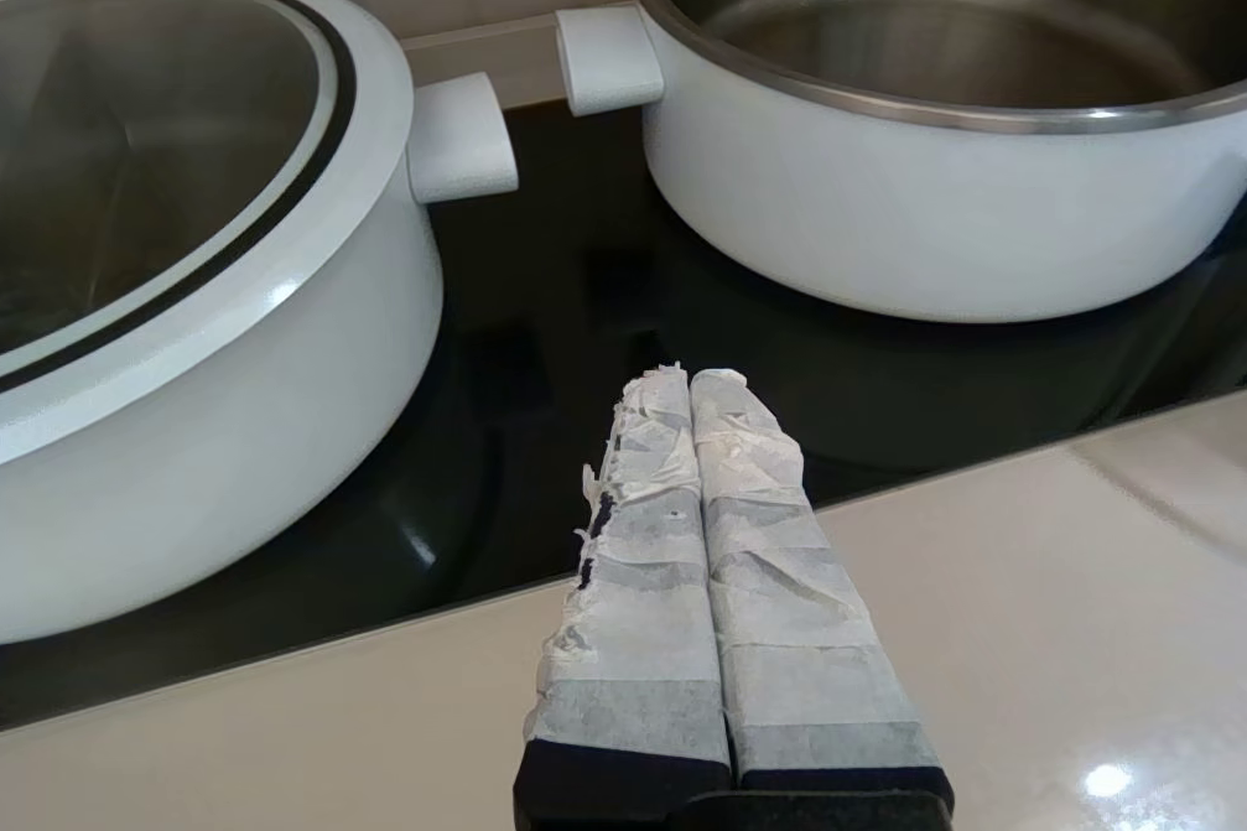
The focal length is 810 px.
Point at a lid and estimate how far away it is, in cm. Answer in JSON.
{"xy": [83, 152], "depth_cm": 37.3}
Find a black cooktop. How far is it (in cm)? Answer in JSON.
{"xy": [590, 291], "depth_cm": 41.0}
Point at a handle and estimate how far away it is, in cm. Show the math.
Location: (612, 74)
Edges: (561, 65), (653, 47)
Apparent span = √((653 − 561)² + (65 − 47)²) = 94 px
Physical span ≈ 4.2 cm
Distance = focal length × physical span ÷ apparent span = 810 × 4.2 ÷ 94 = 36.2 cm
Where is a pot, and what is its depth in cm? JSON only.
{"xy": [959, 155], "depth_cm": 30.9}
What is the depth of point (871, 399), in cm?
35.9
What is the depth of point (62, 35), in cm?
37.3
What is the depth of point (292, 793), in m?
0.263
